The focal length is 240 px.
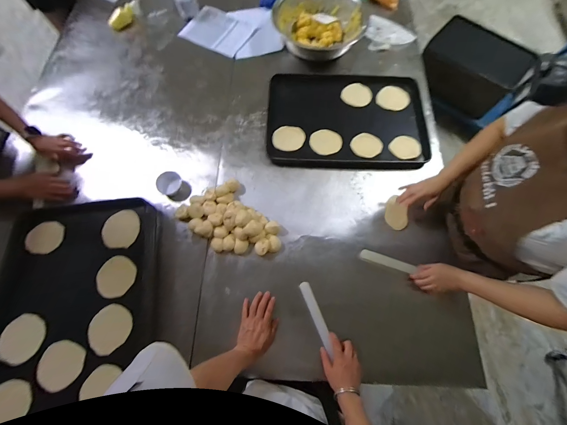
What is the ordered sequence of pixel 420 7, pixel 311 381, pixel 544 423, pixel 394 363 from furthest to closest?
pixel 420 7
pixel 544 423
pixel 394 363
pixel 311 381

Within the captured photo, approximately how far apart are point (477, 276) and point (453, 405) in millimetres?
1059

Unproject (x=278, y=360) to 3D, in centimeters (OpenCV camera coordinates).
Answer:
(-1.4, 40.6, 66.7)

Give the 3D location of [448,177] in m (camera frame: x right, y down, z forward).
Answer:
(0.480, -0.102, 0.709)

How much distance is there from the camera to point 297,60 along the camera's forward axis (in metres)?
1.000

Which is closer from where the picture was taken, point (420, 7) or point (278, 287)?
point (278, 287)

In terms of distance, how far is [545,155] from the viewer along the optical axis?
1.528ft

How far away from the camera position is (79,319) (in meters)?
0.621

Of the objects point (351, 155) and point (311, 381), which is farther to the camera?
point (351, 155)

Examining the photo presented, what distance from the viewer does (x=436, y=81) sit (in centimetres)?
165.1

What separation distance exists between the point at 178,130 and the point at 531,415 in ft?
6.983

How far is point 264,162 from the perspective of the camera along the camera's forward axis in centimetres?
85.9

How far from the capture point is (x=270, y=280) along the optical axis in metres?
0.734

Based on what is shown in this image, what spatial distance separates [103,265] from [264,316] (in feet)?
1.521

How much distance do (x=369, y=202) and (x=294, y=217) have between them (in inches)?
10.14

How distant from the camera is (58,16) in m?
1.282

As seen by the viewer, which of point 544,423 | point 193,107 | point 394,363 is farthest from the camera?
point 544,423

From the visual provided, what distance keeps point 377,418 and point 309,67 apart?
5.483 ft

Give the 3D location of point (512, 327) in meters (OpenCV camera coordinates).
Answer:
(1.239, 0.623, 1.322)

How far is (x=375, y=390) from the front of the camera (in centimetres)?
124.9

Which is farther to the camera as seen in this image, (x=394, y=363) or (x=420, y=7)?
(x=420, y=7)

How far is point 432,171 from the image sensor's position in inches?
33.32

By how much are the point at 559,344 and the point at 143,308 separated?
1.978m
